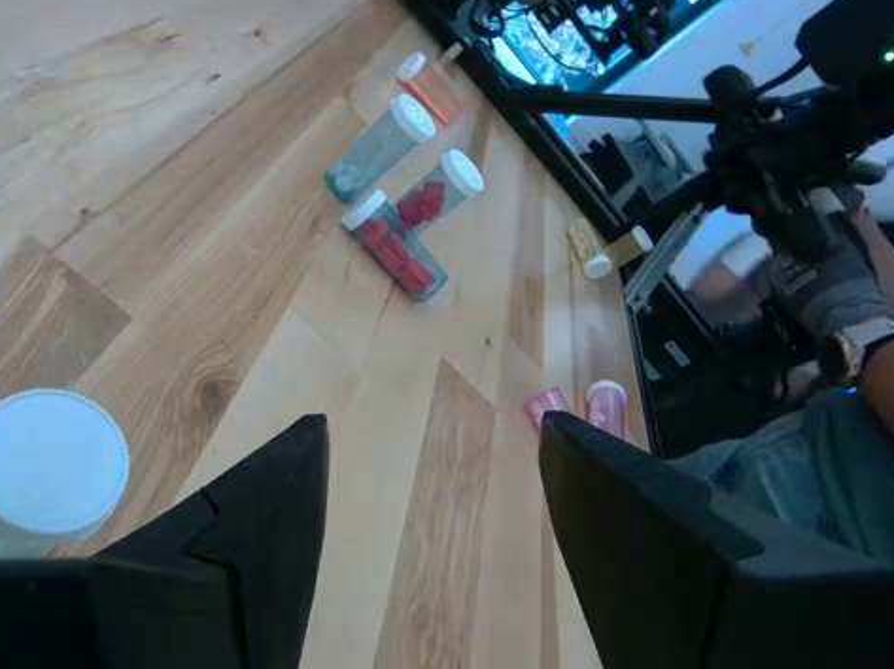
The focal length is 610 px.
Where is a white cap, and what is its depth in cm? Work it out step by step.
Location: (412, 118)
Opposite edges: (394, 99), (431, 136)
Apparent size = √((431 − 394)² + (136 − 99)²) = 52 px
Actual size ≈ 2.6 cm
Distance = focal length × actual size / apparent size = 610 × 2.6 / 52 = 30.5 cm
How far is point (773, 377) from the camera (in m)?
0.807
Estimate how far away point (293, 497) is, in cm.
7.8
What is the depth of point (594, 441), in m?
0.091
